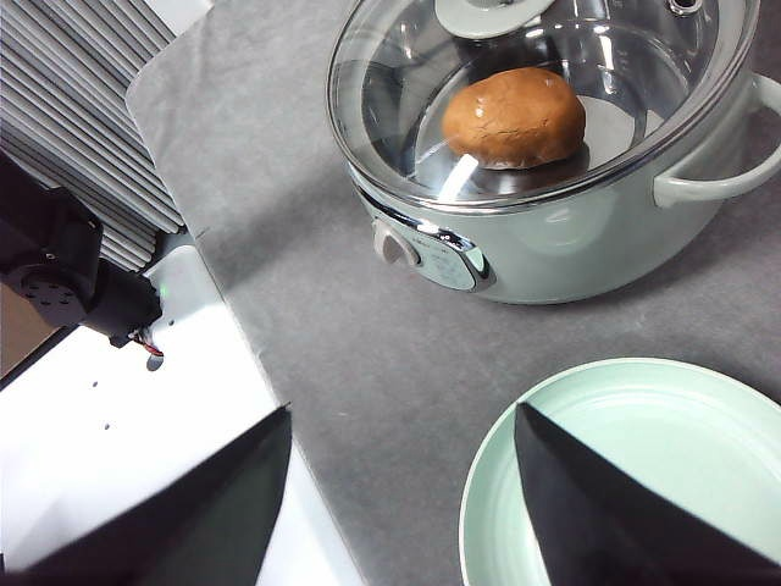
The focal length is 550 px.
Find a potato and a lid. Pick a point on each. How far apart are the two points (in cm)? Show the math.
Potato: pixel (513, 116), depth ≈ 34.2 cm
Lid: pixel (636, 50), depth ≈ 36.9 cm
Gap across the image ≈ 10.2 cm
Depth gap = 36.9 − 34.2 = 2.7 cm
Distance = √(gap across the image² + depth gap²) = √(10.2² + 2.7²) = 10.6 cm
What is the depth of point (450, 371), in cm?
39.4
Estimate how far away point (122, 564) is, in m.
0.07
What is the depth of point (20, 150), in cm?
135.3
